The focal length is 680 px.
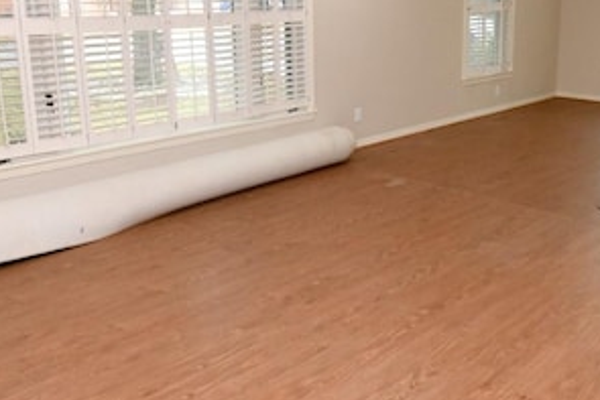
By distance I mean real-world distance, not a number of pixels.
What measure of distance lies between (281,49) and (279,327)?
9.22 ft

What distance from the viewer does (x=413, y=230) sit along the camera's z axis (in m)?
4.15

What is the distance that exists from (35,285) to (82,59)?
1.43m

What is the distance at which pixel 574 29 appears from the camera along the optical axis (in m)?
8.27

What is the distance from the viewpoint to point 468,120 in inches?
283

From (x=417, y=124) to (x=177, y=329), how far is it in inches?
163

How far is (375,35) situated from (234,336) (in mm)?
3678

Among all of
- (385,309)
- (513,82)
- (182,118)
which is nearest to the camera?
(385,309)

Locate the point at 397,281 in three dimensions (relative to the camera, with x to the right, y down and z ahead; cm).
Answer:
(51, 41, 348)

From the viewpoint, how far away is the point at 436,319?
3070 mm

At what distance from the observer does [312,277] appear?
3594mm

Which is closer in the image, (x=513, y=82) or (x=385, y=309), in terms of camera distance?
(x=385, y=309)

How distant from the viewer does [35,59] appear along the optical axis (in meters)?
4.16

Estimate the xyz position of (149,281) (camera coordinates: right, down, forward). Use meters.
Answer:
(-0.74, 0.40, 3.67)

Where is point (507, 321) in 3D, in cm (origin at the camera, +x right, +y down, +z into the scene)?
(94, 55, 301)

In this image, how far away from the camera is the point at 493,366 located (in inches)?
106

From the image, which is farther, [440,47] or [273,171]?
[440,47]

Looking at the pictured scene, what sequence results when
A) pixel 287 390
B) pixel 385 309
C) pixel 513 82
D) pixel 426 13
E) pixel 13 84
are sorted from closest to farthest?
pixel 287 390 < pixel 385 309 < pixel 13 84 < pixel 426 13 < pixel 513 82

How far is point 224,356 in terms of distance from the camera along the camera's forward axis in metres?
2.92

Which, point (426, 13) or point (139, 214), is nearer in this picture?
point (139, 214)

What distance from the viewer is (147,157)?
479 centimetres

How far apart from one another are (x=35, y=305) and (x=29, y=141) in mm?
1187

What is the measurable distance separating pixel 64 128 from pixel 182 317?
1.72m
